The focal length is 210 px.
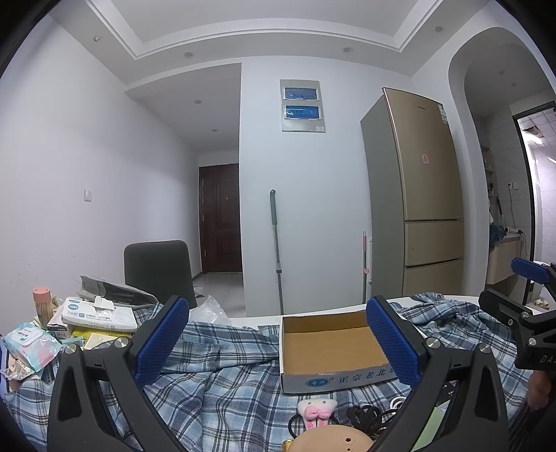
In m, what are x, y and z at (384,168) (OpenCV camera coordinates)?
(0.681, -0.421, 1.196)

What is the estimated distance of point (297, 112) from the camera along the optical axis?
1449mm

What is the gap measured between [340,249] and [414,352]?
4.895 ft

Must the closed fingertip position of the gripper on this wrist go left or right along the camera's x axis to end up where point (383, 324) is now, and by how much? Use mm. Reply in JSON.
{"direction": "right", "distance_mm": 51}

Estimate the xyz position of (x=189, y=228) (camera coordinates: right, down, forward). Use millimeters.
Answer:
(-1576, -119, 3601)

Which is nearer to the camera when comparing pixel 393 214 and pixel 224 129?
pixel 393 214

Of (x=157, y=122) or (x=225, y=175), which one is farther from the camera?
(x=225, y=175)

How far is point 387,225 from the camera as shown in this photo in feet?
4.064

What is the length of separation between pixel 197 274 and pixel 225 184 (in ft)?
6.015

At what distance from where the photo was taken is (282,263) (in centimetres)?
148.9

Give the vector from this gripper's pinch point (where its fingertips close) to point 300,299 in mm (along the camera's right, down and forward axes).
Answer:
(162, 433, 1365)

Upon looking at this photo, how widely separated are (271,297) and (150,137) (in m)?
2.372

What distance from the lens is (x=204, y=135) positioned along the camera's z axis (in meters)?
3.171

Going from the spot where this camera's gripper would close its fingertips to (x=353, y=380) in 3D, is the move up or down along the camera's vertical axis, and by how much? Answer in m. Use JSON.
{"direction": "down", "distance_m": 0.163}

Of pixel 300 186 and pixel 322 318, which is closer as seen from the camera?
pixel 322 318

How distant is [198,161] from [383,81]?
3.701m

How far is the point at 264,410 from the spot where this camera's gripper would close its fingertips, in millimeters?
200

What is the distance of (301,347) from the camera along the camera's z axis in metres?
0.354

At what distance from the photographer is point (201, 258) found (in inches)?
162.63

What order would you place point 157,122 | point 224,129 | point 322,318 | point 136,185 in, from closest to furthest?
point 322,318, point 136,185, point 157,122, point 224,129

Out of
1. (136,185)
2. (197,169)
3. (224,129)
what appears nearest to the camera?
(136,185)

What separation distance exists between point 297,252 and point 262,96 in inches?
49.31

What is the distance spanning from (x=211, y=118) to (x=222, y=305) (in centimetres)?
253.2

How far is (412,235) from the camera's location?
1008 millimetres

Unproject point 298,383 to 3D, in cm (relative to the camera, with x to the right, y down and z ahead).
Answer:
(2.7, 19.4, 23.0)

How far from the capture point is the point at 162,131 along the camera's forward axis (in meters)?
2.450

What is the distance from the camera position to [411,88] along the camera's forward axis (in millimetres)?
1471
